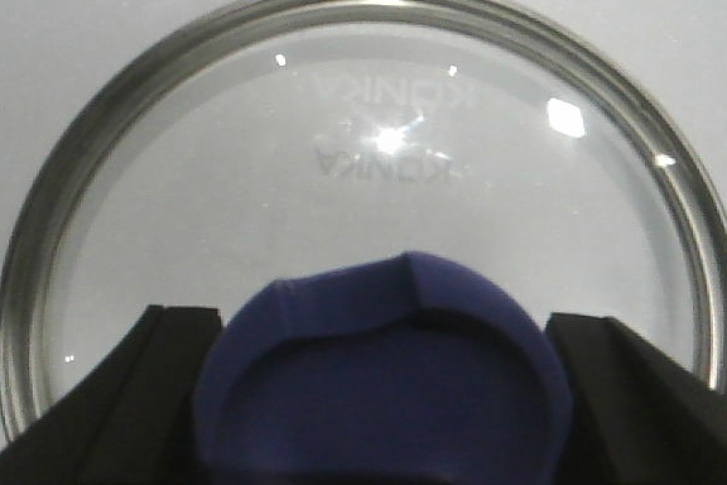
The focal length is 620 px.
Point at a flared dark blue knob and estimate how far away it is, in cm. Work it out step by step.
Position in the image: (383, 401)
Edge pixels: (195, 399), (569, 399)
Apparent size = 569 − 195 = 374 px
Physical size ≈ 5.1 cm
Distance from the camera = focal length × physical size / apparent size = 620 × 5.1 / 374 = 8.5 cm
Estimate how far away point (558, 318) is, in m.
0.103
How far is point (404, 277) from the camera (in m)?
0.085
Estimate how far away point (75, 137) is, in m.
0.148
